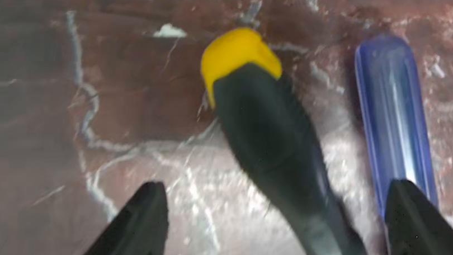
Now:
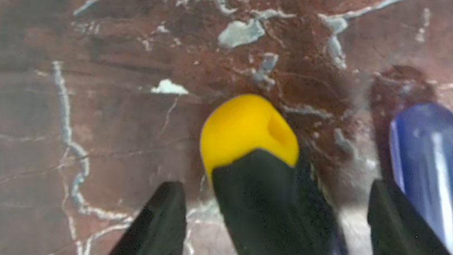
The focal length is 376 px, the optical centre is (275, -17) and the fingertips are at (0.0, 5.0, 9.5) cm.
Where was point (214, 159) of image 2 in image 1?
[214, 73]
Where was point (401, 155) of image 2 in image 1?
[364, 77]
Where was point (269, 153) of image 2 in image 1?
[259, 66]
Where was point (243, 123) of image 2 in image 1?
[238, 45]
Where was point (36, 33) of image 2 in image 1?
out of view
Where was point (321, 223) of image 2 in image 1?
[303, 122]
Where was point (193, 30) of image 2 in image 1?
out of view
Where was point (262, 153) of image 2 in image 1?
[253, 66]
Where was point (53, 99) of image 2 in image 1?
[66, 45]
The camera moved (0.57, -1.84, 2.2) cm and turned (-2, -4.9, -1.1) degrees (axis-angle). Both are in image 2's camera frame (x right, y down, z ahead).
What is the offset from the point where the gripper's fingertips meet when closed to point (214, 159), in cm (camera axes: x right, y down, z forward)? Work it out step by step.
Same point in image 1: (214, 73)
Lens distortion: small
Corrected for the turn = (214, 73) rotated by (2, 4.9, 1.1) degrees = (245, 58)
Disparity in y = 58 − 159 = -101 px
Pixels from centre = 58 − (-17) = 75 px
Depth = (focal length × move down − pixels from centre × move ahead) ÷ disparity = (376 × (-1.84) − 75 × 2.2) ÷ (-101) = (-691.84 − 165) ÷ (-101) = -856.84 ÷ (-101) = 8.5 cm
Right of the camera ≈ -1.4 cm
Down from the camera ≈ 3.7 cm
From the fingertips = (right, down, depth) − fingertips = (-1.4, 3.7, 8.5) − (0.0, 5.0, 9.5) = (-1.4, -1.3, -1.0) cm
Between the fingers? maybe
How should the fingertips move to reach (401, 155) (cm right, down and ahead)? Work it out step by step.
Same point in image 1: (364, 77)
Lens distortion: small
Corrected for the turn = (364, 77) rotated by (2, 4.9, 1.1) degrees = (396, 67)
Disparity in y = 67 − 155 = -88 px
Pixels from centre = 67 − (-17) = 84 px
Depth = (focal length × move down − pixels from centre × move ahead) ÷ disparity = (376 × (-1.84) − 84 × 2.2) ÷ (-88) = (-691.84 − 184.8) ÷ (-88) = -876.64 ÷ (-88) = 10.0 cm
Right of the camera ≈ 3.3 cm
Down from the camera ≈ 4.3 cm
From the fingertips = (right, down, depth) − fingertips = (3.3, 4.3, 10.0) − (0.0, 5.0, 9.5) = (3.3, -0.7, 0.5) cm
Between the fingers? maybe
